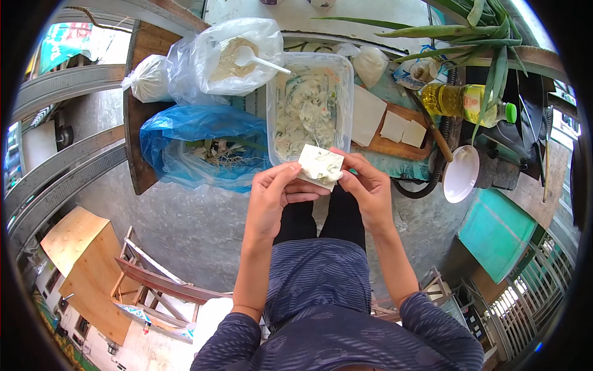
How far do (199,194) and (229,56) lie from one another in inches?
50.56

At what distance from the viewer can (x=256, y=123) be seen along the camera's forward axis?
0.312 metres

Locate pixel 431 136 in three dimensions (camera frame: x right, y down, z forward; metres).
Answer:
(0.333, -0.115, 0.375)

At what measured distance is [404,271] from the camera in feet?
0.897

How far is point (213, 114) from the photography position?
0.234m

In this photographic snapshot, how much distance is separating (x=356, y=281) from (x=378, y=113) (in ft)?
1.334

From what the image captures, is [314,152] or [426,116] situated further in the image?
[426,116]

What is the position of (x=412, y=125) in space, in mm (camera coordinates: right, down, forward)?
(263, -131, 360)

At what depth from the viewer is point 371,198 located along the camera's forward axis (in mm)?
227

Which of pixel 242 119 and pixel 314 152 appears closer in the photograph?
pixel 314 152

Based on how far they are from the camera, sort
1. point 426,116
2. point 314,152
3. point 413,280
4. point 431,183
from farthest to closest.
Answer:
point 431,183
point 426,116
point 413,280
point 314,152

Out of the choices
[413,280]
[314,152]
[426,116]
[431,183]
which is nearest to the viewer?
[314,152]

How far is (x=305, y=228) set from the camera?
0.616m

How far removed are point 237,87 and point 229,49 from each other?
0.301 ft

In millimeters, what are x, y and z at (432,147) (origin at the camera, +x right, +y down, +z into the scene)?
(356, -92, 402)

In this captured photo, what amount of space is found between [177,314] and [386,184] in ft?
10.137

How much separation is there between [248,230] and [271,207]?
4.8 centimetres

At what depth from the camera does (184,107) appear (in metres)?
0.212

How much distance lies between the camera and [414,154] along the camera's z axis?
0.398 metres

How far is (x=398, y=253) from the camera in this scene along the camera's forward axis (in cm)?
25.9

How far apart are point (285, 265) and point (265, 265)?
19.0cm

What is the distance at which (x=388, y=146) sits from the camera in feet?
1.259

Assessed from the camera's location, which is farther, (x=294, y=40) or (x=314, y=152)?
(x=294, y=40)
